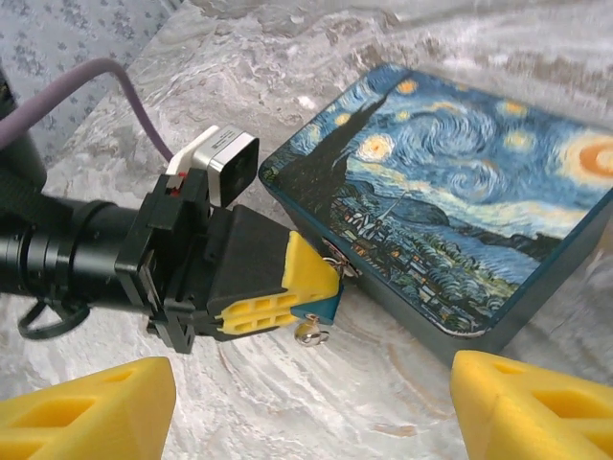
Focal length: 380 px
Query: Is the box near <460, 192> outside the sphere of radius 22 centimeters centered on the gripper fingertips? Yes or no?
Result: No
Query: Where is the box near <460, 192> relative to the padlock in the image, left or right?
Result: Right
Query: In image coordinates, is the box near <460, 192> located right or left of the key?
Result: Right
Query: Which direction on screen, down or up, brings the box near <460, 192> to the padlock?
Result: Down
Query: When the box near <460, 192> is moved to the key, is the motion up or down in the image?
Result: Down
